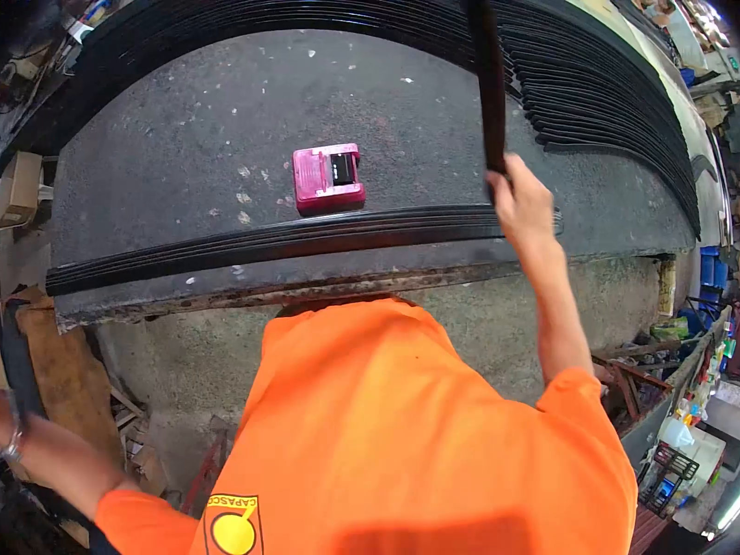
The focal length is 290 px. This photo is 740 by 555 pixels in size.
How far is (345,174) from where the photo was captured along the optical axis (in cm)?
43.6

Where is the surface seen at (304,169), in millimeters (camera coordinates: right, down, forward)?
(-104, -171, 423)

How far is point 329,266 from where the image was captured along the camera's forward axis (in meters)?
0.466

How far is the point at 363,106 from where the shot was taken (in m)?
0.461

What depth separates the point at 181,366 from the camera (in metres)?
1.212

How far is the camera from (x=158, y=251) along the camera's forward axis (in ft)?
1.369

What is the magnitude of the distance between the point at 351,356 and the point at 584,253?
610 mm

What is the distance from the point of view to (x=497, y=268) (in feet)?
1.751

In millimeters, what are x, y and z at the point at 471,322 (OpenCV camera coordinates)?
(533, 236, 1413)

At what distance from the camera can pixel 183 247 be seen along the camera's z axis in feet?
1.391

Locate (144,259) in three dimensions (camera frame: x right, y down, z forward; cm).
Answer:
(-42.2, -3.7, 41.0)

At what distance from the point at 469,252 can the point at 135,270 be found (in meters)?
0.639

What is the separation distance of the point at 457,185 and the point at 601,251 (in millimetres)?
450

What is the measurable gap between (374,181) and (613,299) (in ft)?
7.018

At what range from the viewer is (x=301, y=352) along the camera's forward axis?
0.336m

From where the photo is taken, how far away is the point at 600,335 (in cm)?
158.3
